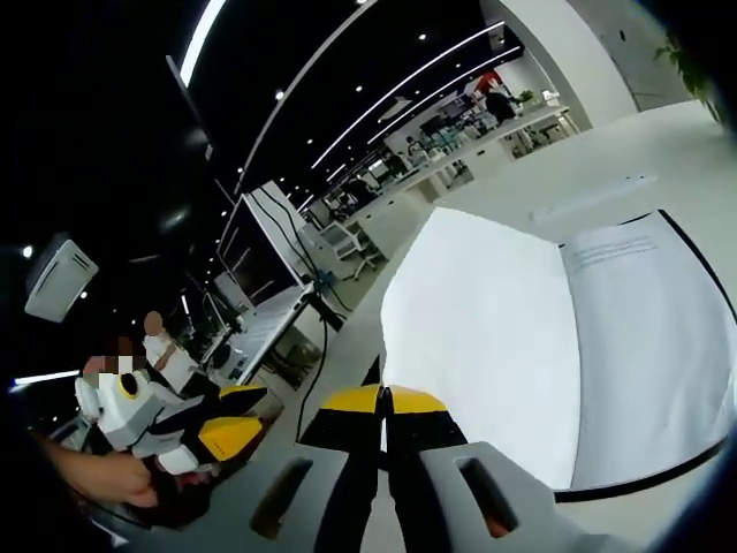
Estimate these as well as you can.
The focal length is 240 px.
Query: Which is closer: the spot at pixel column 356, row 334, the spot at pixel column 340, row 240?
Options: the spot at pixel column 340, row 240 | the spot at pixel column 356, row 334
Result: the spot at pixel column 356, row 334
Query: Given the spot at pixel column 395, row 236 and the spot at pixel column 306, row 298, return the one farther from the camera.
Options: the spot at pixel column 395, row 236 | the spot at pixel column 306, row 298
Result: the spot at pixel column 395, row 236
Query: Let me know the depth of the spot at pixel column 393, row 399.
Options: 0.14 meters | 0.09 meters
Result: 0.09 meters
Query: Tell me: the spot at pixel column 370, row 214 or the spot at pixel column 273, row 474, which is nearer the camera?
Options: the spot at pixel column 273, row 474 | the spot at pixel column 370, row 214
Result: the spot at pixel column 273, row 474
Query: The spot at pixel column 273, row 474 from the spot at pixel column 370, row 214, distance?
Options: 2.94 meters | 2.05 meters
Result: 2.94 meters
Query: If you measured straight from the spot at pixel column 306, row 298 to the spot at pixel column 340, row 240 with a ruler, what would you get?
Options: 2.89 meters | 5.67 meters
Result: 2.89 meters
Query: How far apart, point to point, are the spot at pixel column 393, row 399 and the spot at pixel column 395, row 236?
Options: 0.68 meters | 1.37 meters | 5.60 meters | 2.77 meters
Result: 2.77 meters
